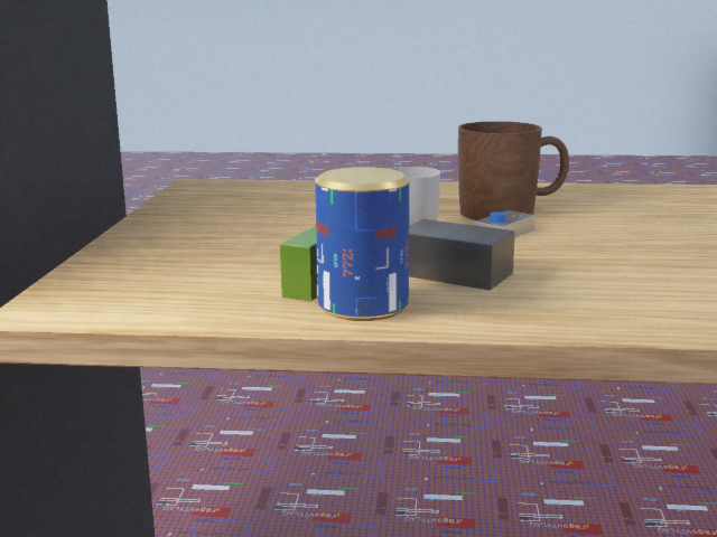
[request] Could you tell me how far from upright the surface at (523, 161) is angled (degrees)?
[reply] 2 degrees
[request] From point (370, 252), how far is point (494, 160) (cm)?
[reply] 33.3 cm
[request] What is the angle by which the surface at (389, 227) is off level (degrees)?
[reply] 90 degrees
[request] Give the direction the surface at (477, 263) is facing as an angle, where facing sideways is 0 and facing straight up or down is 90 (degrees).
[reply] 0 degrees
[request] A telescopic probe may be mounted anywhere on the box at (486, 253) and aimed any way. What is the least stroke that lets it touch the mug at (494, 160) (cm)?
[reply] 16.1 cm
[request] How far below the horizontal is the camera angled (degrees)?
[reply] 18 degrees
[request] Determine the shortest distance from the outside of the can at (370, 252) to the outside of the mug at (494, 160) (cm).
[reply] 26.4 cm
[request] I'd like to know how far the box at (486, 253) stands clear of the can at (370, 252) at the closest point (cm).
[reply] 5.1 cm
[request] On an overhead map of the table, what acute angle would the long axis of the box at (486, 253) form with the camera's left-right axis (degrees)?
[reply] 30 degrees
